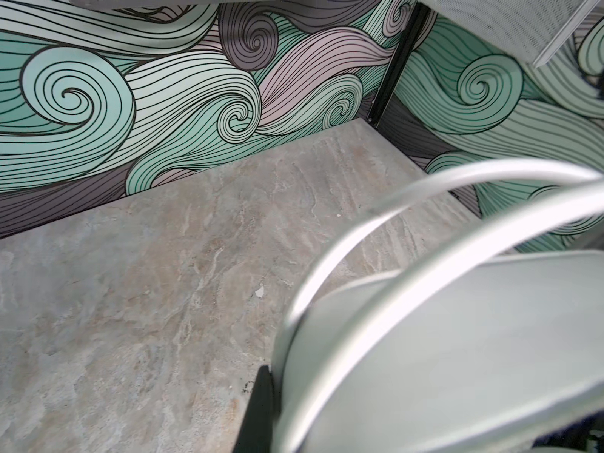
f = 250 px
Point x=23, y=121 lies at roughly thirty-four centimetres from the camera.
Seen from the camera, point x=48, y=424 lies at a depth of twenty-nine centimetres.
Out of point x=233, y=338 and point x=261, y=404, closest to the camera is point x=261, y=404.
